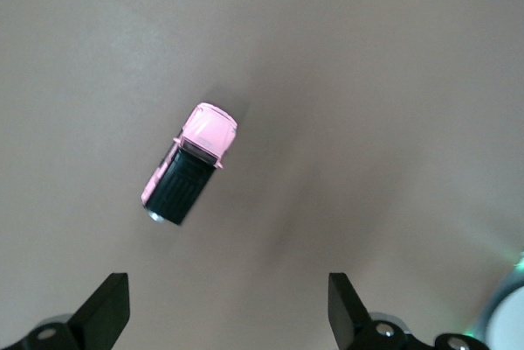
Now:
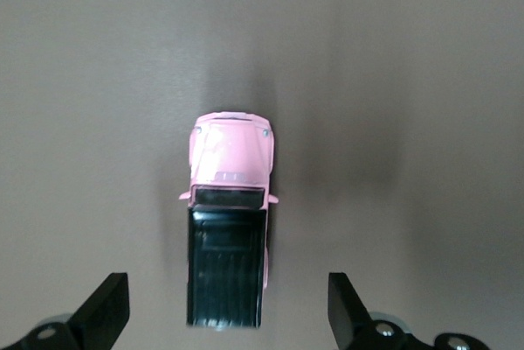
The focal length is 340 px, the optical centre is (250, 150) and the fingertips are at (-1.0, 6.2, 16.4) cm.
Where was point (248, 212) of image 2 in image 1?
[206, 163]
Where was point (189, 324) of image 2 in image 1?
[145, 206]
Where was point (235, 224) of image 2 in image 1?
[196, 166]
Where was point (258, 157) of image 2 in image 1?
[223, 141]
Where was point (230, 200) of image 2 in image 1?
[199, 154]
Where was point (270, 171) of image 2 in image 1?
[223, 150]
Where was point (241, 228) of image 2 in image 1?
[198, 170]
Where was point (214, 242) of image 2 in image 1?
[181, 171]
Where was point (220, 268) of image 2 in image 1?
[178, 185]
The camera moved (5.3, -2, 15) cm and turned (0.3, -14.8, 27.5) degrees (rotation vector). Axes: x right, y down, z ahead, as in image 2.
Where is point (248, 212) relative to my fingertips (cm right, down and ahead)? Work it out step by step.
Same point in image 1: (206, 163)
Lens distortion: small
Corrected for the turn = (206, 163) rotated by (-0.3, 14.8, -27.5) degrees = (302, 163)
Shift in x = 302 − 248 = 54 px
Pixels from centre = 302 − 250 = 52 px
Depth = (focal length × move right − pixels from centre × move ahead) / shift = (340 × 5.3 − 52 × 15) / 54 = (1802 − 780) / 54 = 1022 / 54 = 18.9 cm
Right of the camera = (x − centre x) × depth / focal length = (248 − 250) × 18.9 / 340 = -0.1 cm
Down from the camera = (y − centre y) × depth / focal length = (212 − 150) × 18.9 / 340 = 3.4 cm
Offset = (right, down, depth) − fingertips = (-0.1, 3.4, 18.9) − (-1.0, 6.2, 16.4) = (0.9, -2.8, 2.5) cm
Between the fingers? no
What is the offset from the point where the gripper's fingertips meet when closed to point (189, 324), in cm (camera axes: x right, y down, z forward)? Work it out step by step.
Same point in image 1: (145, 206)
Lens distortion: small
Corrected for the turn = (145, 206) rotated by (-0.3, 14.8, -27.5) degrees = (269, 226)
Shift in y = 226 − 324 = -98 px
Pixels from centre = 226 − 150 = 76 px
Depth = (focal length × move down − pixels from centre × move ahead) / shift = (340 × (-2) − 76 × 15) / (-98) = (-680 − 1140) / (-98) = -1820 / (-98) = 18.6 cm
Right of the camera = (x − centre x) × depth / focal length = (189 − 250) × 18.6 / 340 = -3.3 cm
Down from the camera = (y − centre y) × depth / focal length = (324 − 150) × 18.6 / 340 = 9.5 cm
Offset = (right, down, depth) − fingertips = (-3.3, 9.5, 18.6) − (-1.0, 6.2, 16.4) = (-2.3, 3.3, 2.2) cm
Between the fingers? no
